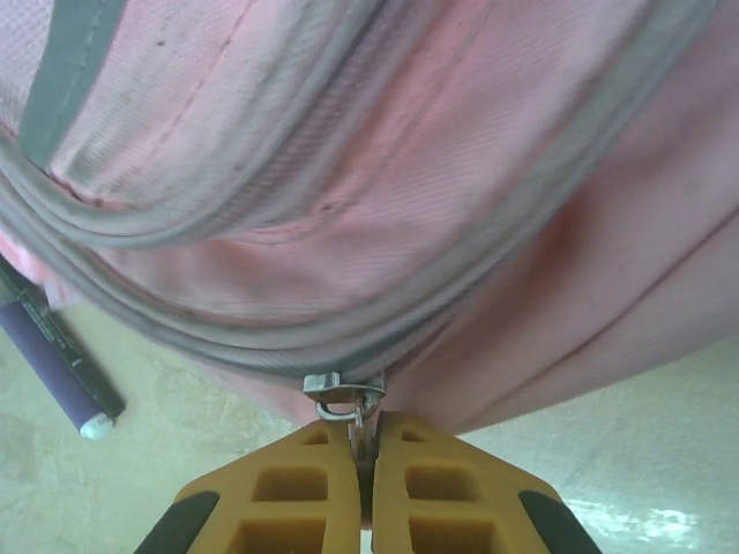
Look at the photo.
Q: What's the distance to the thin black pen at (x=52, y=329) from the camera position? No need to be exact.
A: 24cm
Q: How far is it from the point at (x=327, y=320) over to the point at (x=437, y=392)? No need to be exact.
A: 3cm
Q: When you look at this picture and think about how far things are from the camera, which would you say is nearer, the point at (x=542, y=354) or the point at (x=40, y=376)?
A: the point at (x=542, y=354)
